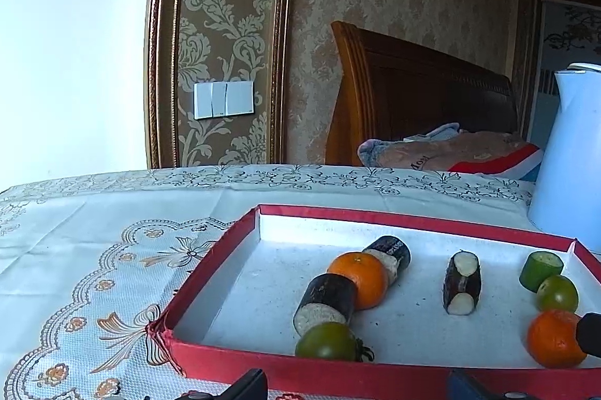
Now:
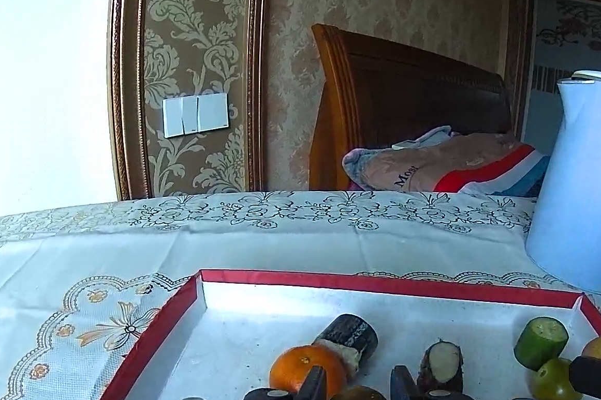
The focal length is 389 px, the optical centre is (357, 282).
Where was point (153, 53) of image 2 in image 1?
[187, 40]
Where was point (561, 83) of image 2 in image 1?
[558, 74]
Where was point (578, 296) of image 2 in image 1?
[572, 242]
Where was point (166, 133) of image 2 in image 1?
[196, 114]
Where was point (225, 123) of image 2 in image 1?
[250, 109]
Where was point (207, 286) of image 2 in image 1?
[263, 219]
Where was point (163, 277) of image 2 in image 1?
[215, 220]
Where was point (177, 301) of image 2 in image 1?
[237, 229]
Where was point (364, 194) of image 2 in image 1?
[385, 170]
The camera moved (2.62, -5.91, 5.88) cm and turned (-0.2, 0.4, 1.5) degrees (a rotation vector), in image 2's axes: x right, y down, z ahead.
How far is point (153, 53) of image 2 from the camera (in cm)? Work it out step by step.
In image 1: (187, 40)
Lens distortion: too large to triangulate
Estimated depth ≈ 63.9 cm
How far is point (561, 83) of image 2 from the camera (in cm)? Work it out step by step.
In image 1: (558, 74)
Lens distortion: too large to triangulate
Estimated depth ≈ 32.2 cm
